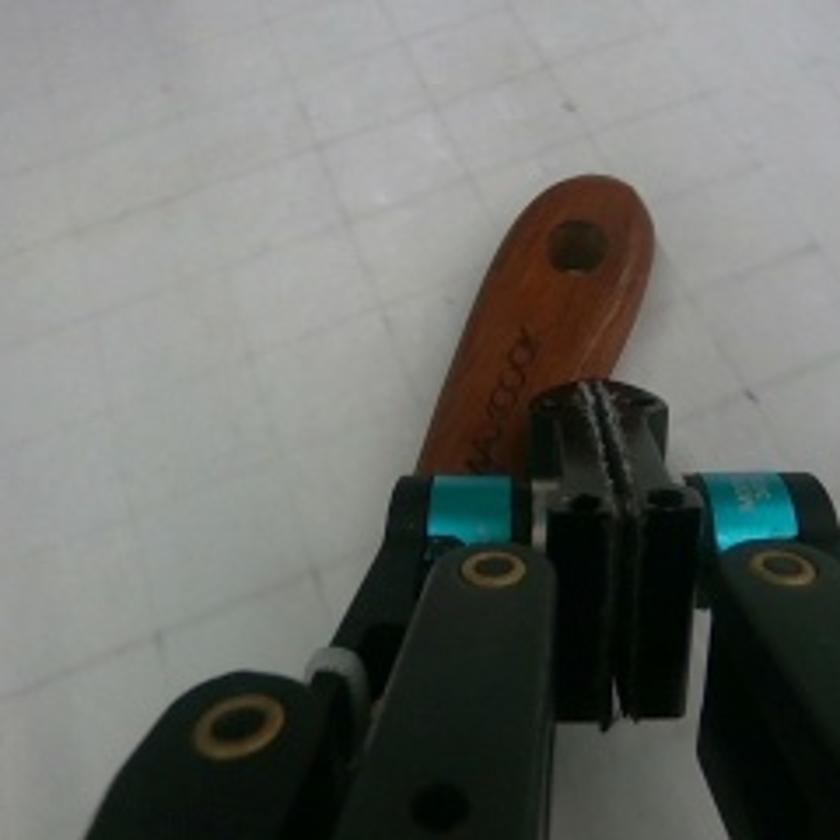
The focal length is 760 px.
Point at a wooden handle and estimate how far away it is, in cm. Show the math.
Position in the image: (551, 323)
Edges: (472, 308), (609, 362)
Apparent span = √((609 − 472)² + (362 − 308)²) = 147 px
Real span ≈ 2.0 cm
Depth = focal length × real span / apparent span = 760 × 2.0 / 147 = 10.3 cm
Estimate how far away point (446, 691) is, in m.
0.05
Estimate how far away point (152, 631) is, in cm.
10.8
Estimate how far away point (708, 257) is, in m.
0.13
